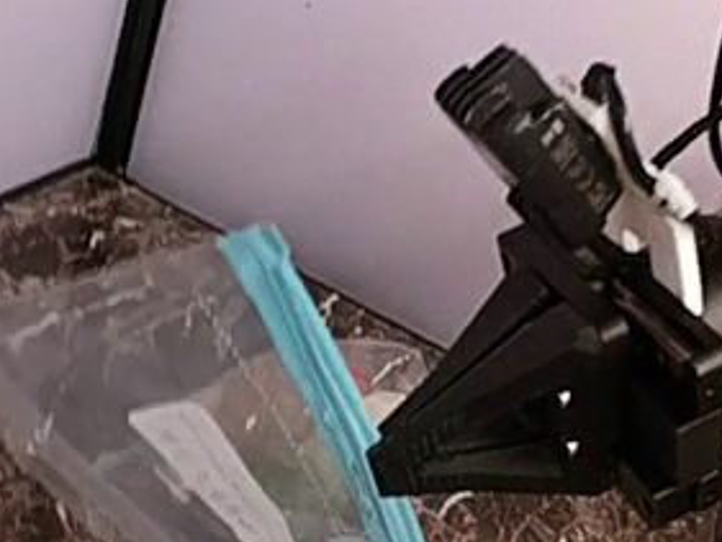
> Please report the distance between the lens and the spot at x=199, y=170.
Roughly 93.5 cm.
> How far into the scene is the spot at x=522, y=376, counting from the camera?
Roughly 24.9 cm.
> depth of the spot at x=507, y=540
Roughly 62.4 cm.
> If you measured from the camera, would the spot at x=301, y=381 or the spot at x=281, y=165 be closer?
The spot at x=301, y=381.
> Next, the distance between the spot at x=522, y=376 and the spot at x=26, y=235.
Roughly 60.8 cm.
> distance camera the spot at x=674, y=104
Roughly 72.0 cm.
